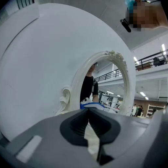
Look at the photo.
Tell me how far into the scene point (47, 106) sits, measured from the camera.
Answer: Somewhere near 9.0 in.
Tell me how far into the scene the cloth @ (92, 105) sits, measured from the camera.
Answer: Somewhere near 9.9 in.
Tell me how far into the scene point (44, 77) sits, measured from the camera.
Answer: Somewhere near 9.2 in.
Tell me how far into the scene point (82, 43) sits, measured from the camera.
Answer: Somewhere near 11.8 in.
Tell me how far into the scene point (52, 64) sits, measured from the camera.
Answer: Somewhere near 9.7 in.
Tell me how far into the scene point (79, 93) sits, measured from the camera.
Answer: Somewhere near 9.8 in.
